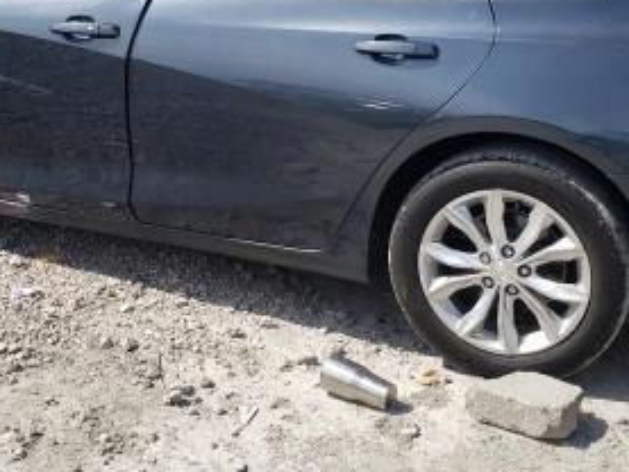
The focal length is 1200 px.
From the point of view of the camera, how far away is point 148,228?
4.31 meters

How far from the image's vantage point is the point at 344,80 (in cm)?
383

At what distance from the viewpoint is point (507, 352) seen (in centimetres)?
383

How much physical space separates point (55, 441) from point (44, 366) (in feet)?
1.56

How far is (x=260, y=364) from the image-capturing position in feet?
13.1

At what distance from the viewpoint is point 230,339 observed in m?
4.15

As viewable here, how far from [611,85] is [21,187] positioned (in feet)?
7.16

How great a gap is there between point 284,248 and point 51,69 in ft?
3.50

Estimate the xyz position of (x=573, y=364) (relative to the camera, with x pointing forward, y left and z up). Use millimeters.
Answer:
(3762, -800, -393)

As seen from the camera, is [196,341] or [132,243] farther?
[132,243]

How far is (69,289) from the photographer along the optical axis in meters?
4.46

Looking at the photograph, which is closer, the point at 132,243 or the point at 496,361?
the point at 496,361

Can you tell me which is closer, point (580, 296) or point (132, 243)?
point (580, 296)

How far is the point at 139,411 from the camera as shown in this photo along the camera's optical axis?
3670 mm

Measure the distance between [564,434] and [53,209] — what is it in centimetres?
202

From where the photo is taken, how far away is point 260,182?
405 centimetres

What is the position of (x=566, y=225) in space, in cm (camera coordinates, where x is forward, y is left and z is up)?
(364, -76, 3)

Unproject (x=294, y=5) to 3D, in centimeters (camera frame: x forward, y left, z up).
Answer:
(395, 7, 77)

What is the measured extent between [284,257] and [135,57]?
87cm

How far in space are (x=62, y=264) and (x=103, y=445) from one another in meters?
1.35

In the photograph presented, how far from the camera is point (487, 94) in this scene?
365cm
